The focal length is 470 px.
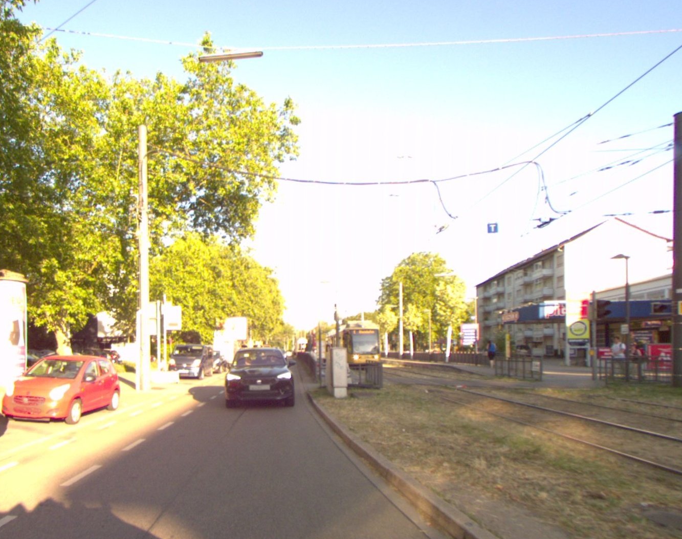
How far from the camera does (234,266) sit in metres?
58.5

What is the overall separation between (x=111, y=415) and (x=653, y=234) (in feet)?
251

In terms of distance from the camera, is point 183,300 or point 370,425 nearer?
point 370,425

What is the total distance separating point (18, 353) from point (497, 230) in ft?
55.3

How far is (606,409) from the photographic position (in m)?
13.1

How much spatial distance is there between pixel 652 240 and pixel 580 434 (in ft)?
237

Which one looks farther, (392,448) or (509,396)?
(509,396)

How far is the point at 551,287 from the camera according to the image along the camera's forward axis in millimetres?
76103

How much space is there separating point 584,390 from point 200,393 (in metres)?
13.1

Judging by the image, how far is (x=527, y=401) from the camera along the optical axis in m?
14.8

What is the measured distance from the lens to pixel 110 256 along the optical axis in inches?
807

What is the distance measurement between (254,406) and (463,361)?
2574 cm

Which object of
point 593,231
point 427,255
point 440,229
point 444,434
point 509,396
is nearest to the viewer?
point 444,434

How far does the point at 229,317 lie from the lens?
50.6m

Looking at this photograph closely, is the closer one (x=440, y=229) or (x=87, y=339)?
(x=440, y=229)

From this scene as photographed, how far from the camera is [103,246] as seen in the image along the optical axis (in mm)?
20857

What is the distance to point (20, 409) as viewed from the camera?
7926 mm

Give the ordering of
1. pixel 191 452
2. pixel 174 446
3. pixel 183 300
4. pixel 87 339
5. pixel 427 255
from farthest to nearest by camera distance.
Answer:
pixel 427 255, pixel 87 339, pixel 183 300, pixel 174 446, pixel 191 452

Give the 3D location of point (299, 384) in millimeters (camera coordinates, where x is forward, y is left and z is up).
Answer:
(20127, 1906, -4990)

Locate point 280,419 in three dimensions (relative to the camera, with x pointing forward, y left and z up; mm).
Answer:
(10471, 1420, -3456)

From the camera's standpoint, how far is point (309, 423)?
10087 millimetres

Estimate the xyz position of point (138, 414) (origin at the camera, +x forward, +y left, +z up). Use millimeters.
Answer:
(11203, 5391, -3781)

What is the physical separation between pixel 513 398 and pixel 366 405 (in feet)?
18.3
